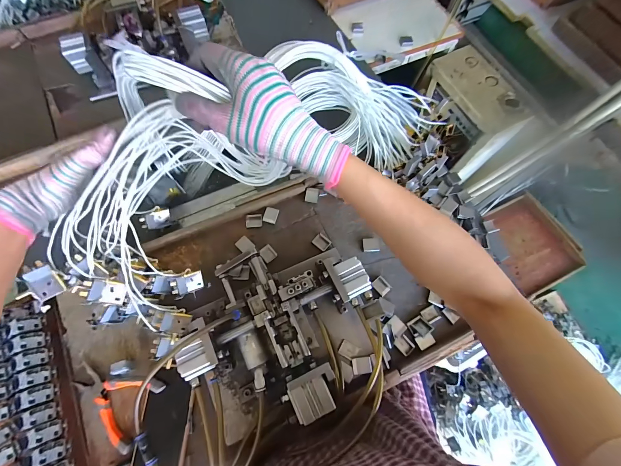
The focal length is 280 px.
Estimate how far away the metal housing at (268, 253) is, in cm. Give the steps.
Edge pixels: (262, 247), (273, 260)
Actual size across the line of sight ≈ 3.3 cm
Apparent size = √((273 − 262)² + (260 − 247)²) = 17 px
Depth = focal length × actual size ÷ apparent size = 280 × 3.3 ÷ 17 = 54.4 cm
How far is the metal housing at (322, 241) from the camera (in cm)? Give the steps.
Edge pixels: (316, 235), (329, 247)
Actual size across the line of sight ≈ 3.6 cm
Apparent size = √((329 − 316)² + (247 − 235)²) = 18 px
Depth = focal length × actual size ÷ apparent size = 280 × 3.6 ÷ 18 = 56.0 cm
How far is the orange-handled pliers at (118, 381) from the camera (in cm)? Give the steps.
Edge pixels: (124, 360), (124, 455)
Actual size across the line of sight ≈ 15.2 cm
Apparent size = 455 − 360 = 95 px
Depth = focal length × actual size ÷ apparent size = 280 × 15.2 ÷ 95 = 44.8 cm
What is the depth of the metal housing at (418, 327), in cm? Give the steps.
Edge pixels: (410, 320), (425, 335)
Actual size across the line of sight ≈ 3.9 cm
Apparent size = √((425 − 410)² + (335 − 320)²) = 21 px
Depth = focal length × actual size ÷ apparent size = 280 × 3.9 ÷ 21 = 52.0 cm
